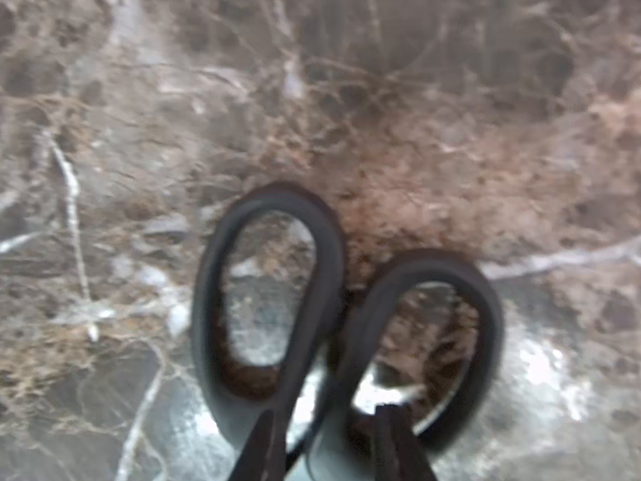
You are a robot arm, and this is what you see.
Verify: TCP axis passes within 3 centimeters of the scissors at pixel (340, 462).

Yes

